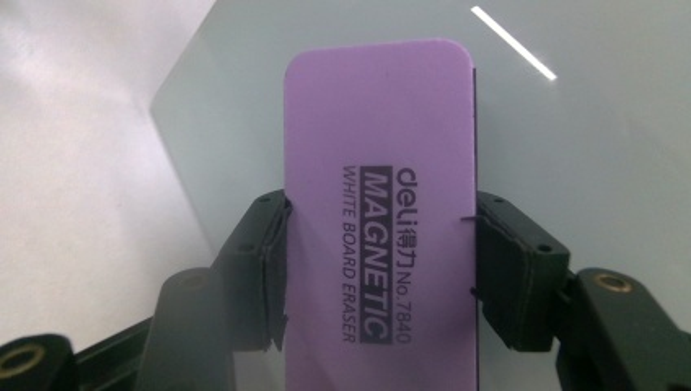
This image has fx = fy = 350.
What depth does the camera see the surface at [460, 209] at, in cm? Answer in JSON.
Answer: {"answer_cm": 7.9}
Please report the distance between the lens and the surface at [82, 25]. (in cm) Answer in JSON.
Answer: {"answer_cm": 22.4}
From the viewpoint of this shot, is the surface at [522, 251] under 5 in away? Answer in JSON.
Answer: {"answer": true}
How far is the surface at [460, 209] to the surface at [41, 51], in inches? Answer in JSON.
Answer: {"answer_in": 9.7}
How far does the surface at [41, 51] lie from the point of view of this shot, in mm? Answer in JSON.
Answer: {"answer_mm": 200}
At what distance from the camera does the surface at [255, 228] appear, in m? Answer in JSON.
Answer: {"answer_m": 0.075}
